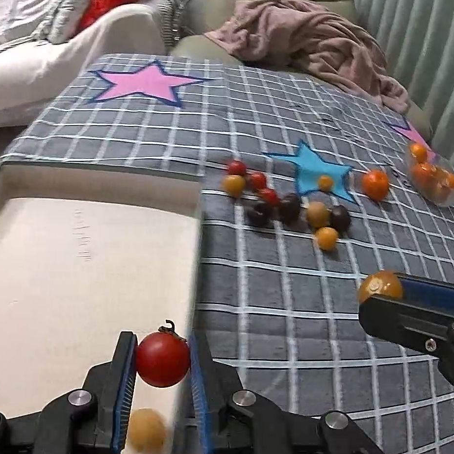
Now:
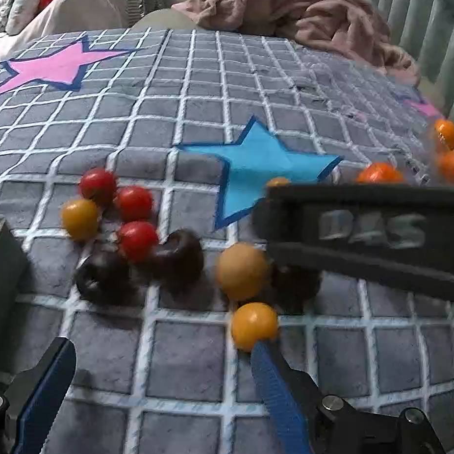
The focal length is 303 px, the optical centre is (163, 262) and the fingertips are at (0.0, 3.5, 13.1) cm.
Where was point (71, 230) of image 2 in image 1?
[230, 191]
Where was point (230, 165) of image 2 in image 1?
[299, 167]
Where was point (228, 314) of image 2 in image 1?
[312, 234]
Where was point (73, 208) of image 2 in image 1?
[231, 179]
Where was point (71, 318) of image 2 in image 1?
[242, 232]
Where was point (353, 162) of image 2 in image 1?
[359, 169]
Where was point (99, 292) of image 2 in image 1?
[262, 219]
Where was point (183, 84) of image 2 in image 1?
[253, 113]
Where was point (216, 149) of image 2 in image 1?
[287, 157]
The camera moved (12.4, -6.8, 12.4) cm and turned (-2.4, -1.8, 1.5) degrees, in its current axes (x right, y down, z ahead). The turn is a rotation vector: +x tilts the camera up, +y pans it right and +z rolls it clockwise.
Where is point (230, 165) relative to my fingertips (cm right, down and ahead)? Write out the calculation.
In image 1: (299, 167)
Lens distortion: too large to triangulate
Depth by eye ≈ 18.5 cm
Right of the camera ≈ 4.3 cm
Down from the camera ≈ -6.2 cm
From the fingertips = (right, down, depth) - fingertips = (4.3, -6.2, 18.5) - (0.0, 3.5, 13.1) = (4.3, -9.7, 5.4) cm
Is that point where the fingertips would close? no
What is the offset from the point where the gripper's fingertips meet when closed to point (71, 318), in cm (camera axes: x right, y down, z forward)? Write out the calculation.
In image 1: (242, 232)
Lens distortion: small
Without the rotation = (242, 232) rotated by (2.4, 1.8, -1.5) degrees = (252, 217)
Disparity in x = 252 - 71 = 181 px
Pixels from centre = 252 - 163 = 89 px
Depth = (focal length · move right - pixels from centre · move ahead) / disparity = (303 · 12.4 - 89 · 12.4) / 181 = (3757.2 - 1103.6) / 181 = 2653.6 / 181 = 14.7 cm
Right of the camera ≈ -4.6 cm
Down from the camera ≈ 2.8 cm
From the fingertips = (right, down, depth) - fingertips = (-4.6, 2.8, 14.7) - (0.0, 3.5, 13.1) = (-4.6, -0.7, 1.6) cm
Is that point where the fingertips would close? no
